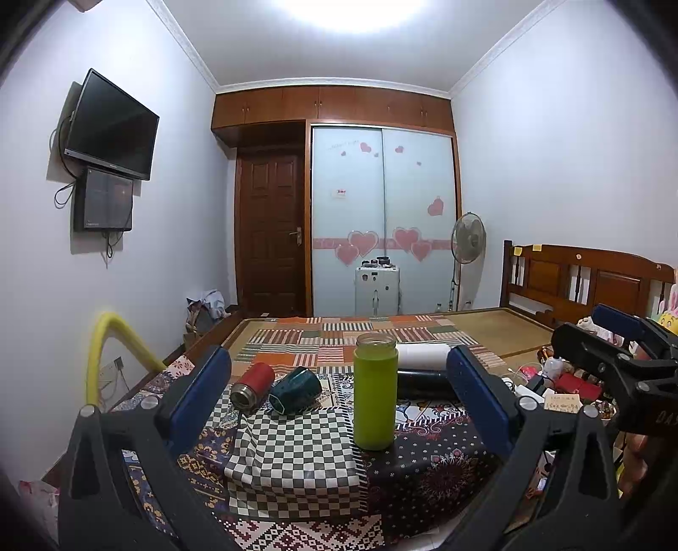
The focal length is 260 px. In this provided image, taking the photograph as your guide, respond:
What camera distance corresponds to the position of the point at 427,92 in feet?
7.244

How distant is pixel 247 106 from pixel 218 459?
2827 mm

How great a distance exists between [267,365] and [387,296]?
1658 millimetres

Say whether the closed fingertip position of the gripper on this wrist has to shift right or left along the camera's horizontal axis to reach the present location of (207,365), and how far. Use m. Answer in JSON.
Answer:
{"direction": "left", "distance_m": 0.053}

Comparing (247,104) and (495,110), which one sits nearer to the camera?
(495,110)

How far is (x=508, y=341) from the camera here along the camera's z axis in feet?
3.684

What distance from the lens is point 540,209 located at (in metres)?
1.304

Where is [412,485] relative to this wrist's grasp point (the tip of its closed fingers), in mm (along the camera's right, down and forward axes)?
(105, 270, 141)

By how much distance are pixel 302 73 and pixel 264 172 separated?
1.282 meters

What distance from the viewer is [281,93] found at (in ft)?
7.072

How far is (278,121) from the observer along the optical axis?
7.254ft

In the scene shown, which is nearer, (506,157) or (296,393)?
(296,393)

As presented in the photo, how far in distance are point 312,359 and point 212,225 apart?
204.7 cm

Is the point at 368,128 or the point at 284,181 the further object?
the point at 284,181

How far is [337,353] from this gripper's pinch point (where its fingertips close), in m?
1.051

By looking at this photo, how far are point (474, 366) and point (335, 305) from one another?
7.945ft

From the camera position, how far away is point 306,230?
236.3 cm

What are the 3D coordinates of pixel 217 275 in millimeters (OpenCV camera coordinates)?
(-1333, 24, 2627)

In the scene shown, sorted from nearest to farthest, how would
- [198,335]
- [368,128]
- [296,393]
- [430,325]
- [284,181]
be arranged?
[296,393], [430,325], [198,335], [368,128], [284,181]

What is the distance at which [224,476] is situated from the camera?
0.256 meters

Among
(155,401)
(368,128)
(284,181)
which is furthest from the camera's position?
(284,181)

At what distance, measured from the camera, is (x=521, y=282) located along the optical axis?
1.526 m

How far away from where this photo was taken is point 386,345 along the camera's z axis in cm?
32.8

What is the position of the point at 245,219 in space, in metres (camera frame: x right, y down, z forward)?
(-1.125, -0.644, 2.942)

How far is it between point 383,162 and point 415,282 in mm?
1215

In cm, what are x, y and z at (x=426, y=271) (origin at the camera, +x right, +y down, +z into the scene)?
(86.1, -1.2, 248.2)

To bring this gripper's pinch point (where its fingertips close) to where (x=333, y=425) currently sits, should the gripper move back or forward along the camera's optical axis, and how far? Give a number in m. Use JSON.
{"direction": "forward", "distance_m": 0.264}
